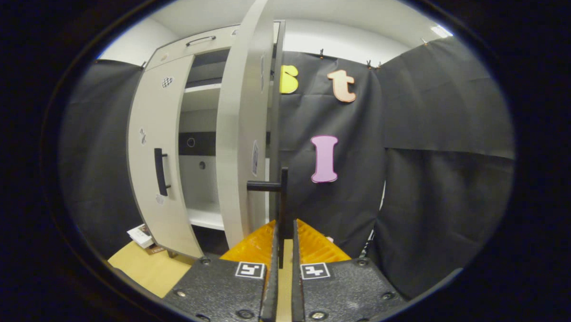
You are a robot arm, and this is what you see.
> In the actual world, the point at (171, 136) is how far from the point at (169, 111)?
Options: 3.3 in | 6.4 in
3.3 in
> Please estimate how far the point at (343, 172) lies from the point at (223, 200).
Options: 37.2 in | 21.5 in
37.2 in
> Which has the larger distance to the camera, the point at (179, 184) or the point at (343, 172)?
Options: the point at (343, 172) | the point at (179, 184)
the point at (343, 172)
> the point at (171, 136) vs the point at (332, 272), which is further away
Options: the point at (171, 136) | the point at (332, 272)
the point at (171, 136)
> Say the depth of the point at (306, 90).
Options: 128.9 in | 35.4 in | 67.6 in | 245.8 in
35.4 in
> I want to know how far the point at (223, 200) is from the camera.
Options: 8.7 in | 12.5 in | 4.2 in | 6.0 in
4.2 in
